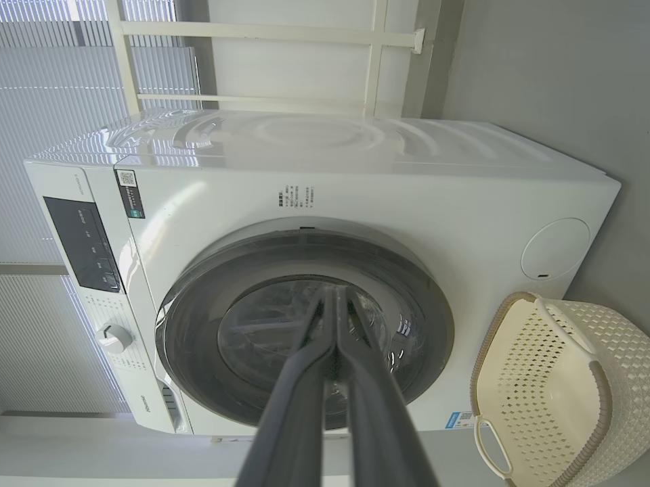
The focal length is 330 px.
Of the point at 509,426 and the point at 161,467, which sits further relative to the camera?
the point at 161,467

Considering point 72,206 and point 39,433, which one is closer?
point 72,206

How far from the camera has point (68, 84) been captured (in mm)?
1093

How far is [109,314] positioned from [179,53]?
893 mm

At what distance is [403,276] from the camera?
0.427 meters

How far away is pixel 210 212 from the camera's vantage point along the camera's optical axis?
425mm

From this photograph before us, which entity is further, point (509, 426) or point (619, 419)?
point (509, 426)

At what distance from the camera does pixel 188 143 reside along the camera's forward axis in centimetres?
48.5

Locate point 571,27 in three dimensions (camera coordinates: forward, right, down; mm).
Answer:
(538, 420, -368)

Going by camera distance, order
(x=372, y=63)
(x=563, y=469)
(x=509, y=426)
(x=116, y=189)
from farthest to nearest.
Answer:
(x=372, y=63) → (x=509, y=426) → (x=563, y=469) → (x=116, y=189)

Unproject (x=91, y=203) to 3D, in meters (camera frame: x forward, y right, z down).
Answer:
(0.420, -0.300, -0.052)

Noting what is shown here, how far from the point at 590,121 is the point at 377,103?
739 millimetres

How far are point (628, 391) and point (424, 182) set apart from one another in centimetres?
30.8

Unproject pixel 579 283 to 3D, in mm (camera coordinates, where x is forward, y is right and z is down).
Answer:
(520, 409, 64)

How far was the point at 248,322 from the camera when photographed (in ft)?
1.762

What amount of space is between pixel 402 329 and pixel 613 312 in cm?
28.0

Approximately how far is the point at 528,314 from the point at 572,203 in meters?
0.178

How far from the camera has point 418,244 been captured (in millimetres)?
462

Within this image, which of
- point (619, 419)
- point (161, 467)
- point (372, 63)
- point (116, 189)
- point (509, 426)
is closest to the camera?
point (619, 419)

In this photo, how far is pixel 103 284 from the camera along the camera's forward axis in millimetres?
484

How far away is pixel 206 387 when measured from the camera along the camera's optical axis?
1.792ft

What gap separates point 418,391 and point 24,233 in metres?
1.658

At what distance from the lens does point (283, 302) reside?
50.7 centimetres
